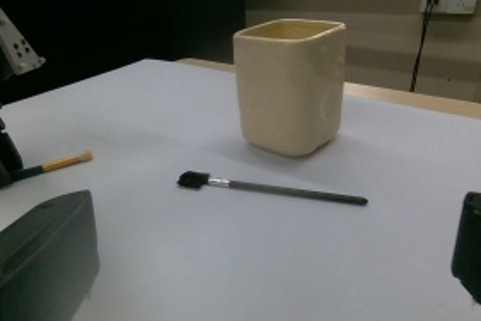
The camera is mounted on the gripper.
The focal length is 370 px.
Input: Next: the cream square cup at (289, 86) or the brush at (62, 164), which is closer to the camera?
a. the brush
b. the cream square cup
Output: b
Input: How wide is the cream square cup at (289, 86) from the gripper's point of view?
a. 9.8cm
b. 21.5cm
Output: a
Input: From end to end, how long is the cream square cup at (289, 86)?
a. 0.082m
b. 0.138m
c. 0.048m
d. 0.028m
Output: b
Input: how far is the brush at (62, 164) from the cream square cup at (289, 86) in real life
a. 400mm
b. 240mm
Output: b
